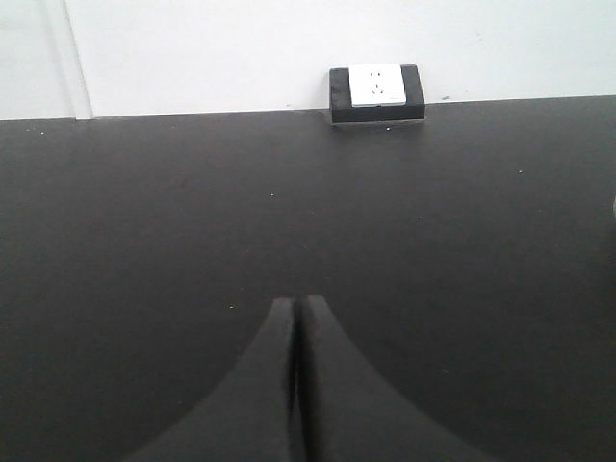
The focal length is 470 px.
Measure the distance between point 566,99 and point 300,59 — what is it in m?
0.45

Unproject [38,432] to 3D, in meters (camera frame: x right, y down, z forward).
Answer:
(-0.149, 0.129, 0.279)

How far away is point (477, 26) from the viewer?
768 mm

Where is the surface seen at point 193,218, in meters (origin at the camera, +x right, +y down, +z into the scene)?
(-0.107, 0.008, 0.505)

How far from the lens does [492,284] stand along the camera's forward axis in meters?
0.38

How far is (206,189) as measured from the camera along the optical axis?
566 mm

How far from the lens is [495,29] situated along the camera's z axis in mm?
770

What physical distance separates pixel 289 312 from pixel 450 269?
1.064ft

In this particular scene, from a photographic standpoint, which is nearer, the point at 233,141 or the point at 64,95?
the point at 233,141

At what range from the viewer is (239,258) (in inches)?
16.99

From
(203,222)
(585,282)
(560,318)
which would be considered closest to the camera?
(560,318)

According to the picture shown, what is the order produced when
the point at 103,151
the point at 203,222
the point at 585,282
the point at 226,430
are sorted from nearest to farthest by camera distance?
the point at 226,430
the point at 585,282
the point at 203,222
the point at 103,151

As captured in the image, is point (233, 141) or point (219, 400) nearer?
point (219, 400)

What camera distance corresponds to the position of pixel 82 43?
0.80 m

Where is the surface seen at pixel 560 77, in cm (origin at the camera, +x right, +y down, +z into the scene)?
(44.8, -22.4, 80.5)

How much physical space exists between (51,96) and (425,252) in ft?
2.36

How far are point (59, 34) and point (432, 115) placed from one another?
2.039 feet

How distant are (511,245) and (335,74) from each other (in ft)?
1.51

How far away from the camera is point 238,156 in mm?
655

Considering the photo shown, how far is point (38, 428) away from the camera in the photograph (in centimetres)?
28.1

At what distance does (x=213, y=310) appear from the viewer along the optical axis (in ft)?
1.21

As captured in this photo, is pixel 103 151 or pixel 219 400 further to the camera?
pixel 103 151

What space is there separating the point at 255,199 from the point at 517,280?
10.96 inches
